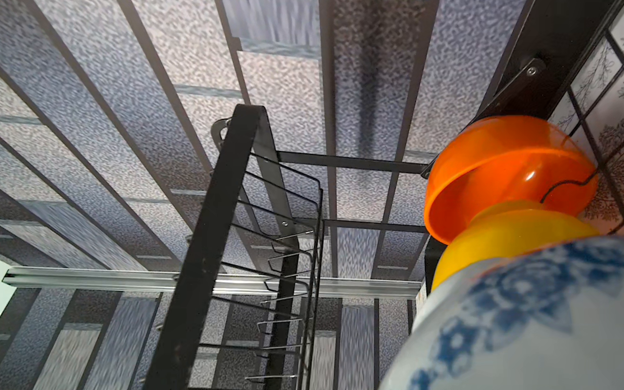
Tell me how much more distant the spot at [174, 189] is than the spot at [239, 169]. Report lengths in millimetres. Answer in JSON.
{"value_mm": 362}
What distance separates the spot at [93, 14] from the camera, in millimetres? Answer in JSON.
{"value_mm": 359}
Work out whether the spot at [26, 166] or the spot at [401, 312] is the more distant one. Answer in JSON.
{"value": "spot at [401, 312]"}
